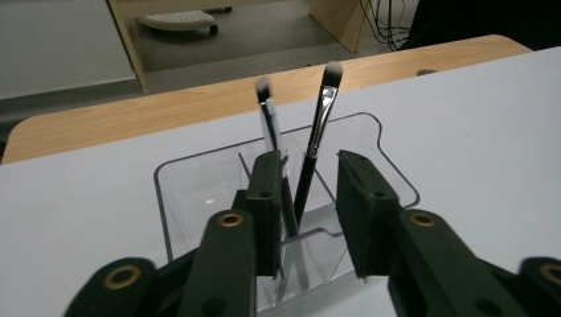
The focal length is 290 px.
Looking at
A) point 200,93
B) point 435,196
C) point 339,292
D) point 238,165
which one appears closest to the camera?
point 238,165

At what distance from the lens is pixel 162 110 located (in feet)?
1.152

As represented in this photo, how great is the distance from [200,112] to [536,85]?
0.461 metres

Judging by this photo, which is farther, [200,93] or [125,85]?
[125,85]

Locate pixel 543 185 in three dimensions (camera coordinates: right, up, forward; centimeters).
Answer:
(25.5, -2.6, 27.7)

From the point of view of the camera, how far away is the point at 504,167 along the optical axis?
0.956 feet

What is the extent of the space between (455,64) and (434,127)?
8.54 inches

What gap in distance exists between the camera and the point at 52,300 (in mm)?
188

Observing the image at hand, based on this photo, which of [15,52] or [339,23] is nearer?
[15,52]

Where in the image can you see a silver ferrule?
[267, 119]

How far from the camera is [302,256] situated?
5.41 inches

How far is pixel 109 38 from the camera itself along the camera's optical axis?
1.121 metres

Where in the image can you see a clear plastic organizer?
(199,192)

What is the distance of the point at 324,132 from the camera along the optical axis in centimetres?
17.6

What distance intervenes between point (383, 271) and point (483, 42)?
617mm

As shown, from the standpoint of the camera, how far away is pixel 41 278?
0.646 feet

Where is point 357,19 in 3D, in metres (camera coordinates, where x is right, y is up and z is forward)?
(0.421, 0.765, 1.567)

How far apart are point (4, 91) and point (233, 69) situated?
3.056ft

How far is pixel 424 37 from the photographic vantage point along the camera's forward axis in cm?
136.1
